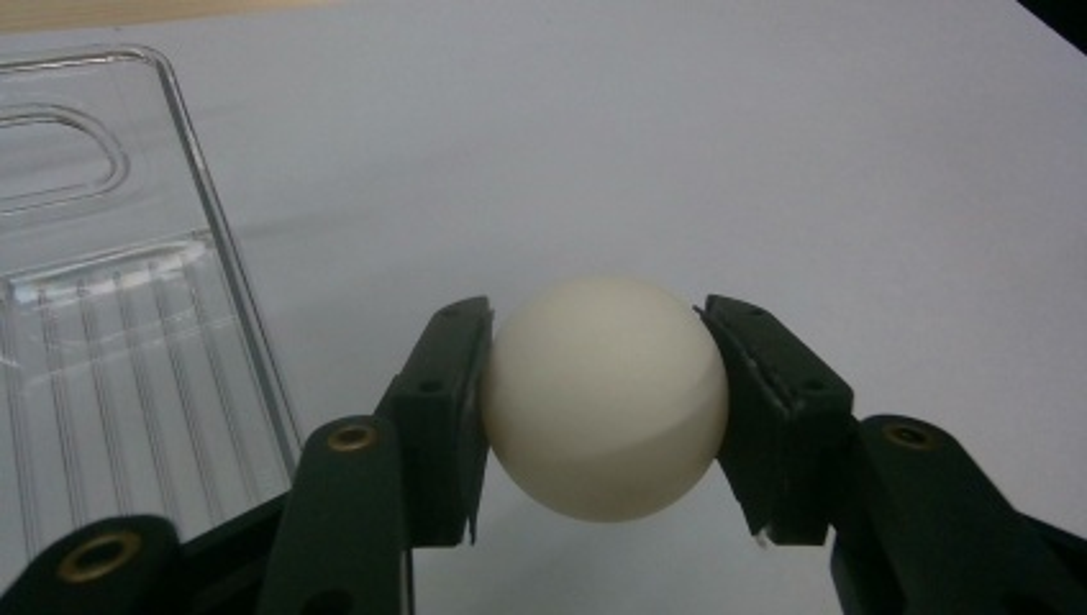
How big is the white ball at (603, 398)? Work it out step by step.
Physical span: about 3.6 cm
Edge pixels: (483, 398), (726, 398)
Span in the image = 726 - 483 = 243 px
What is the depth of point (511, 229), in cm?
22.6
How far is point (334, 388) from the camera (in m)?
0.18
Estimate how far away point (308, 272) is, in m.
0.20
